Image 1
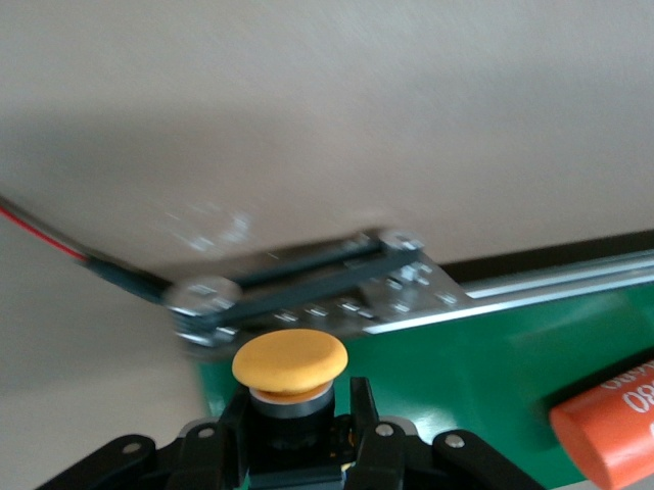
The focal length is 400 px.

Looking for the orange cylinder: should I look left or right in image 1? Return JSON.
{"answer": "right"}
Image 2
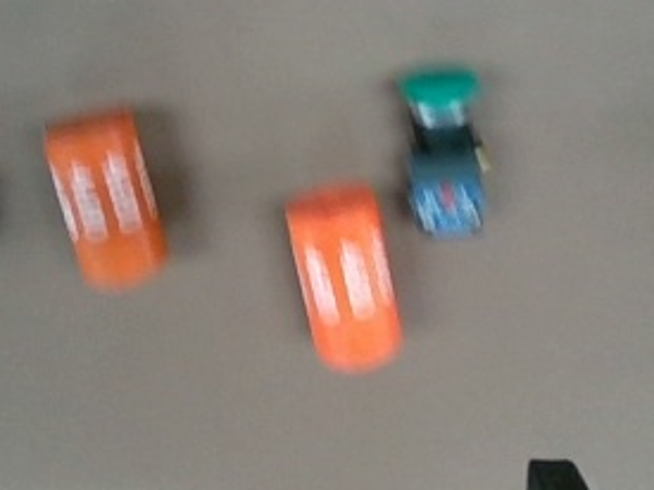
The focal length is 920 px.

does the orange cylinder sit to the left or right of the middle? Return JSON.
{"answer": "left"}
